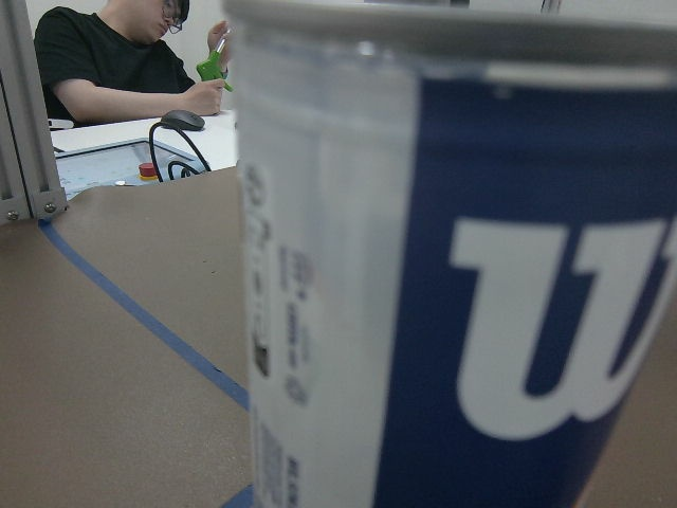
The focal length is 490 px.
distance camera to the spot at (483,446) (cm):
10.3
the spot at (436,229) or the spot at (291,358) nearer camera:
spot at (436,229)
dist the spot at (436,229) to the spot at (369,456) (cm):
5.1
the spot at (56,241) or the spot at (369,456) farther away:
spot at (56,241)
